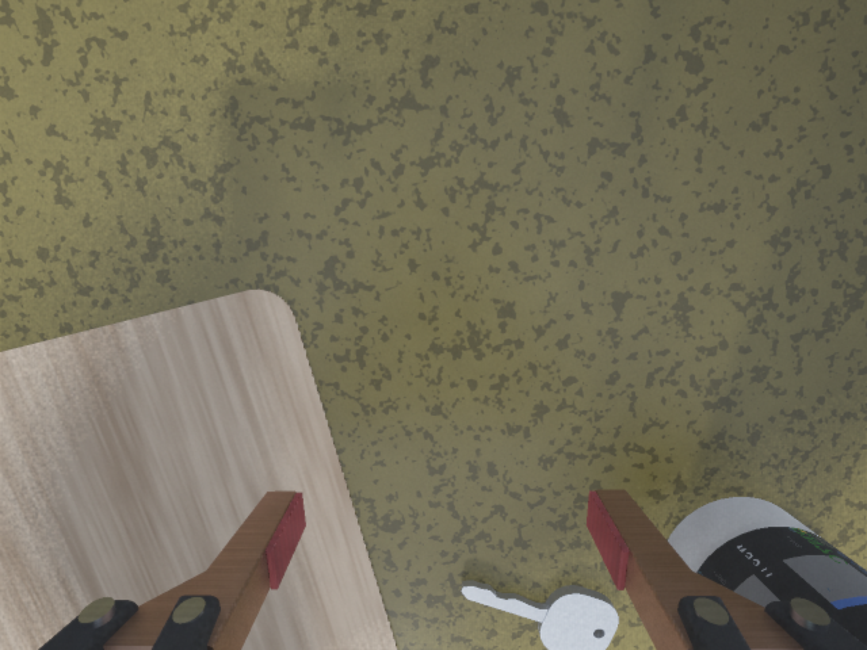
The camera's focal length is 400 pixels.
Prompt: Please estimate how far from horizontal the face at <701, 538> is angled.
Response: around 90 degrees

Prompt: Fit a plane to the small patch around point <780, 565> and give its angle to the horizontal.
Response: around 90 degrees

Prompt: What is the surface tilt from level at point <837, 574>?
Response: around 90 degrees

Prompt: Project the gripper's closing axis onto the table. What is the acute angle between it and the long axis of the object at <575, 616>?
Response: around 21 degrees

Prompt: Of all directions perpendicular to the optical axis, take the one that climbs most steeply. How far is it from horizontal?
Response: around 10 degrees

